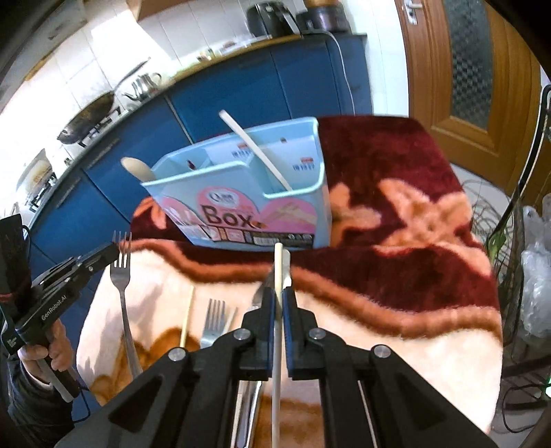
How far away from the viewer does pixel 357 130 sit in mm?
325

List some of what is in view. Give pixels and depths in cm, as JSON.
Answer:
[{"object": "blue utensil box", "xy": [248, 203], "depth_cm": 17.7}, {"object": "fork", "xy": [121, 262], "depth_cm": 18.9}, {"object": "pale chopstick", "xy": [277, 272], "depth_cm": 13.0}]

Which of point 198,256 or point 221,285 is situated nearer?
point 221,285

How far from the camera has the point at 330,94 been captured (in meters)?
0.937

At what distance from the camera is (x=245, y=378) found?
0.218 feet

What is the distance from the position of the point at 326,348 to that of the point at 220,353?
40mm

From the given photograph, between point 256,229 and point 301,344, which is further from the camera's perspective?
point 256,229

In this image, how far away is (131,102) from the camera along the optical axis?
0.728 metres

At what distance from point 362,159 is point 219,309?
27.2 cm

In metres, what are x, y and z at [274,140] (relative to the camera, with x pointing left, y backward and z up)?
(0.002, -0.188, 0.096)

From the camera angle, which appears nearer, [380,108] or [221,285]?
[221,285]

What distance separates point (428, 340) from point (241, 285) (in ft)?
0.608

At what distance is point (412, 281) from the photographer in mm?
159

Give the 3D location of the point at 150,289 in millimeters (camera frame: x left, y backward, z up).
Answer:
(171, -245, -68)

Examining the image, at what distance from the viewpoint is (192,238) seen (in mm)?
262

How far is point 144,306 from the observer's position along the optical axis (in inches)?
9.14

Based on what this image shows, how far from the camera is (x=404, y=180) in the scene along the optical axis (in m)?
0.228

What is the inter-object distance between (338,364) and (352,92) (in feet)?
4.642
